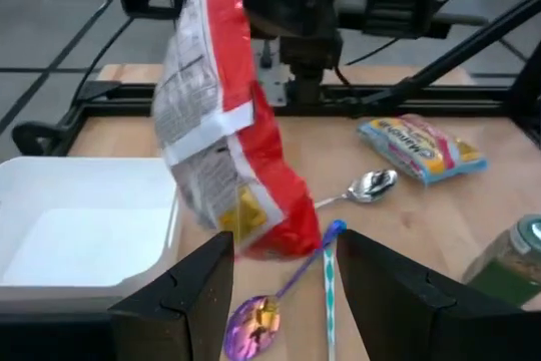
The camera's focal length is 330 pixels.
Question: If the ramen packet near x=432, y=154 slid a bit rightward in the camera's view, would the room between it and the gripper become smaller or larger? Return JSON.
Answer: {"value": "larger"}

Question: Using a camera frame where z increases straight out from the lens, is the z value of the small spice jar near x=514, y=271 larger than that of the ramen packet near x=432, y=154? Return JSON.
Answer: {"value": "no"}

